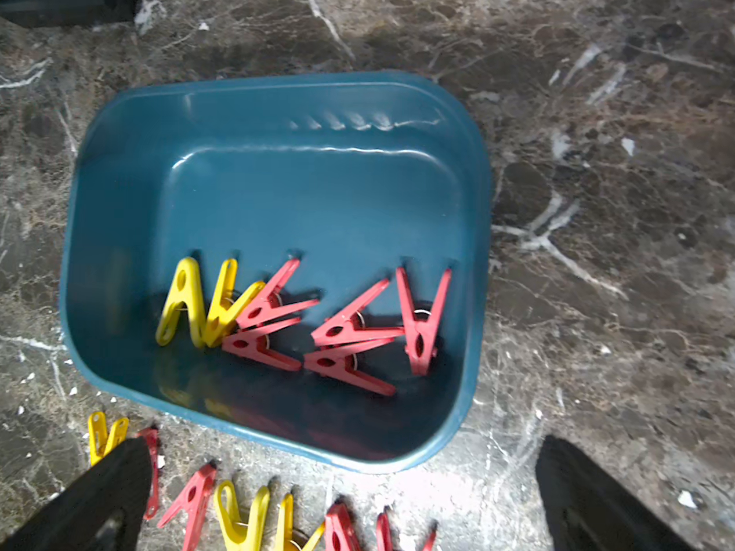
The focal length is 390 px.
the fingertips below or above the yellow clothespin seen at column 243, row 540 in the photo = Above
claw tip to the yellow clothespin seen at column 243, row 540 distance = 211 mm
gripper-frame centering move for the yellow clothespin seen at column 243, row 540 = Left: 62 mm, down: 186 mm
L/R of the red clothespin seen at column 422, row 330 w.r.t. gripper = Right
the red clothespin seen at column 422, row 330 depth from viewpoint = 213 mm
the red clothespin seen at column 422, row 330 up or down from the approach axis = Down
